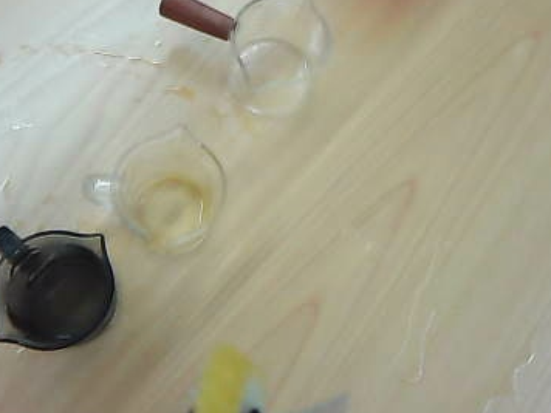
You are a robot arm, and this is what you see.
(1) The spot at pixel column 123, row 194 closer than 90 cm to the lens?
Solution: yes
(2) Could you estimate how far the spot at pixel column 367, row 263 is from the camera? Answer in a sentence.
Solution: Relative to the camera, the spot at pixel column 367, row 263 sits at a depth of 44.2 cm.
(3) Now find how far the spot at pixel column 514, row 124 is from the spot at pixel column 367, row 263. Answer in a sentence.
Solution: Measured point to point, the spot at pixel column 367, row 263 and the spot at pixel column 514, row 124 are 14.6 cm apart.
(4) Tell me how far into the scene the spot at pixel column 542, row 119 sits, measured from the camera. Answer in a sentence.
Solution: In camera coordinates, the spot at pixel column 542, row 119 has a depth of 48.3 cm.
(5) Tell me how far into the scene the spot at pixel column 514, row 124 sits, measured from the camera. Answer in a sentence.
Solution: The picture puts the spot at pixel column 514, row 124 at a depth of 47.9 cm.
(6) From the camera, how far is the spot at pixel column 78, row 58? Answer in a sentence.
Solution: The picture puts the spot at pixel column 78, row 58 at a depth of 45.2 cm.
